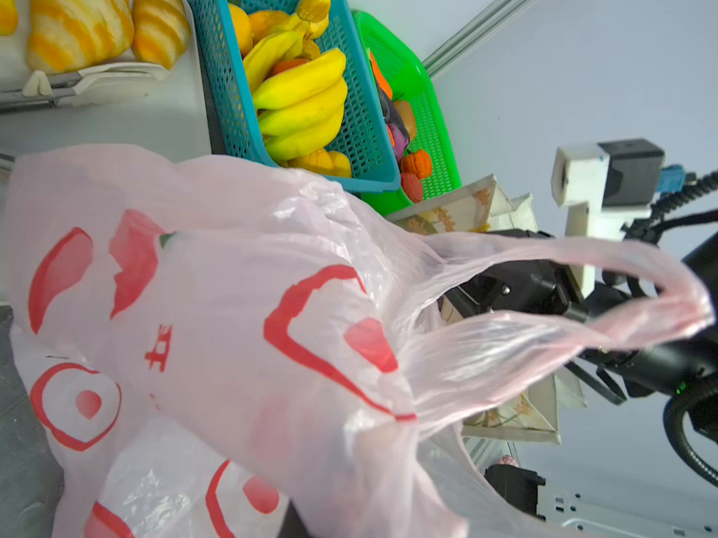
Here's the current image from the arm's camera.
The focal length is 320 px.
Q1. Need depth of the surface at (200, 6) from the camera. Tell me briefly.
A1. Approximately 380 millimeters.

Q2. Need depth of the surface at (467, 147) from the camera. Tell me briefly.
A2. Approximately 787 millimeters.

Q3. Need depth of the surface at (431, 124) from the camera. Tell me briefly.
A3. Approximately 740 millimeters.

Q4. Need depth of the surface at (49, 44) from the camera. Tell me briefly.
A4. Approximately 252 millimeters.

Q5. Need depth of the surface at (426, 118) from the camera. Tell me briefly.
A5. Approximately 747 millimeters.

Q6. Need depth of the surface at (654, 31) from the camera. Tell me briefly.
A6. Approximately 596 millimeters.

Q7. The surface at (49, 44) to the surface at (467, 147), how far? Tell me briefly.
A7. Looks like 750 millimeters.

